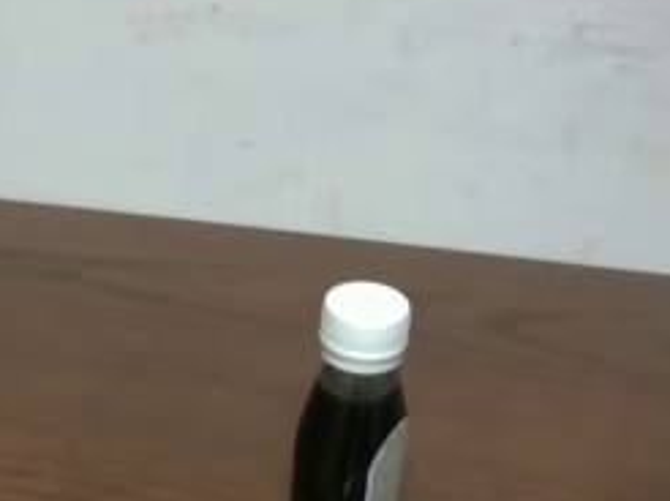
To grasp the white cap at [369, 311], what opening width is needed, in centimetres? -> about 2.8 cm
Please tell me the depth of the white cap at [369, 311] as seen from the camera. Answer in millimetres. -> about 294 mm
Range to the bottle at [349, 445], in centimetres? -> about 31.1 cm
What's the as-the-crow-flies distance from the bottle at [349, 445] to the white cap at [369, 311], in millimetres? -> about 49 mm
